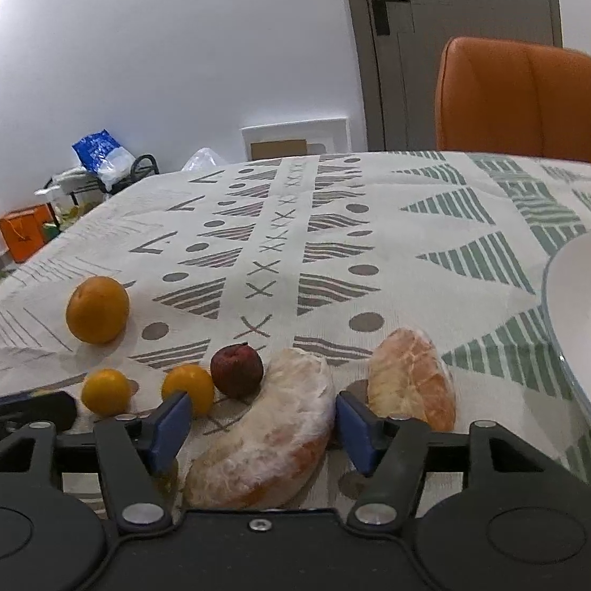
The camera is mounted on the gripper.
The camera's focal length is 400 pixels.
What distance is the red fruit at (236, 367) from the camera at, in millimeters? 173 millimeters.
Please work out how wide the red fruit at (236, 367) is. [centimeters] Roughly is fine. Around 2 centimeters across.
